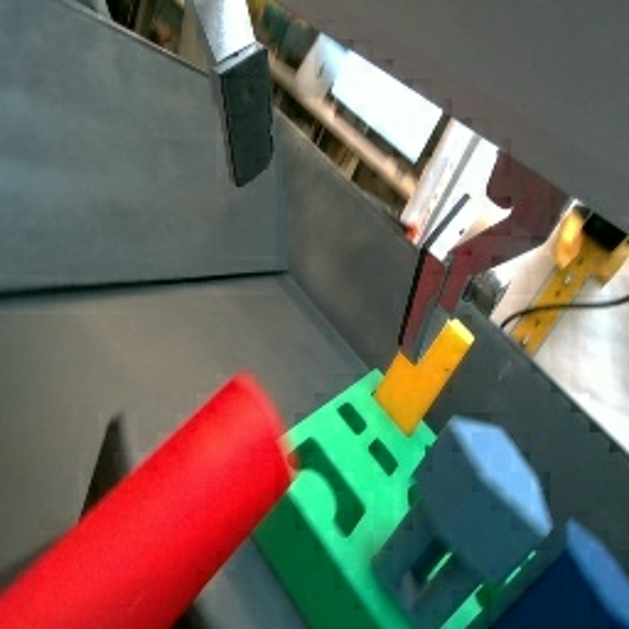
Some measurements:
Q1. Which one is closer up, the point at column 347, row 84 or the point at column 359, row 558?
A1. point at column 359, row 558

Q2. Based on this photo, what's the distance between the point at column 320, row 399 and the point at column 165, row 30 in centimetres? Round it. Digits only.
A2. 235

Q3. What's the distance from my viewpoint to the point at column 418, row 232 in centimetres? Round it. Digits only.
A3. 60

